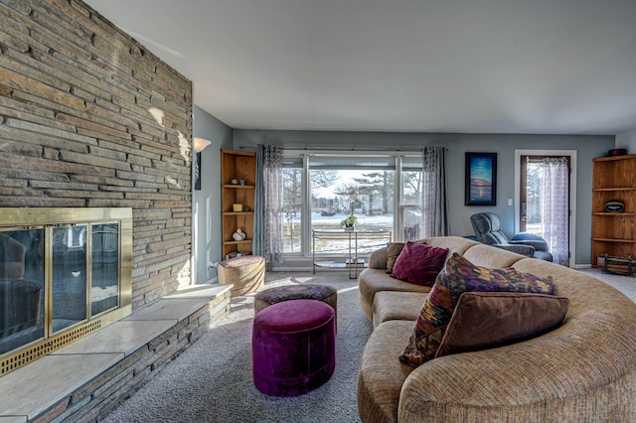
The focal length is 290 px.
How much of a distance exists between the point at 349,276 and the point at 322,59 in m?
3.02

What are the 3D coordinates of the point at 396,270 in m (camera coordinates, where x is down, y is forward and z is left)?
(0.56, 2.71, -0.74)

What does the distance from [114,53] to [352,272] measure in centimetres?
387

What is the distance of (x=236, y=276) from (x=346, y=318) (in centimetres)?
137

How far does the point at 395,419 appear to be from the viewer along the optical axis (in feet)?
3.20

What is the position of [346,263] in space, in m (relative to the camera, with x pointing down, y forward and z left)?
(0.82, 4.48, -0.44)

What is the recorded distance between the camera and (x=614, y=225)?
4914mm

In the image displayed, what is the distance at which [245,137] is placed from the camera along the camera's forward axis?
4.73 m

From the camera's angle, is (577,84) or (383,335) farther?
(577,84)

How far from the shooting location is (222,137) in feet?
14.2

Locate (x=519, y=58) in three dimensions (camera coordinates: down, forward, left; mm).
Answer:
(-1276, 2373, -1672)

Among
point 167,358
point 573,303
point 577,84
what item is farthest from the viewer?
point 577,84

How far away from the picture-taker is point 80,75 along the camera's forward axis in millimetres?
1762

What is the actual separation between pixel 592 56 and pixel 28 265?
4.12 m

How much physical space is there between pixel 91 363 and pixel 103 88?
1692 mm

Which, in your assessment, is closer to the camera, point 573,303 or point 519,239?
point 573,303

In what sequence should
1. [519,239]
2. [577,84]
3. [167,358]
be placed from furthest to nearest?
[519,239] → [577,84] → [167,358]

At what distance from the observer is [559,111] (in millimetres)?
3689

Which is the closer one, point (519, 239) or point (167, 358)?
point (167, 358)

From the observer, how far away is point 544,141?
196 inches

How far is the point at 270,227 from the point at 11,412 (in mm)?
3583

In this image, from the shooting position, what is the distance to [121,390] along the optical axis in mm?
1610

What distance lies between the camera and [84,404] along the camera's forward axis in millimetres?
1387
